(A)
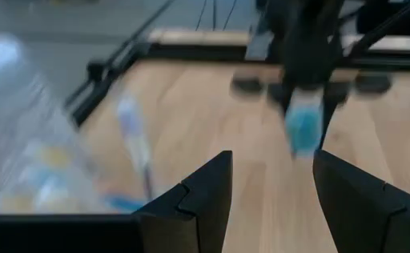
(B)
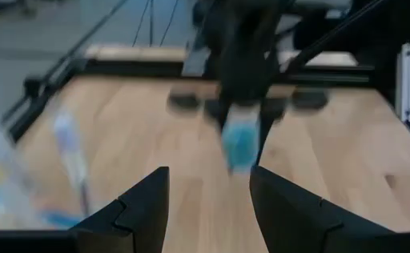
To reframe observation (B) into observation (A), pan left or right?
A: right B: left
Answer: B
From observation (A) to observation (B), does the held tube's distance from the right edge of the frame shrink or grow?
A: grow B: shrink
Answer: A
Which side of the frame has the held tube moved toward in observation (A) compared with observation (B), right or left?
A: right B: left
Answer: A
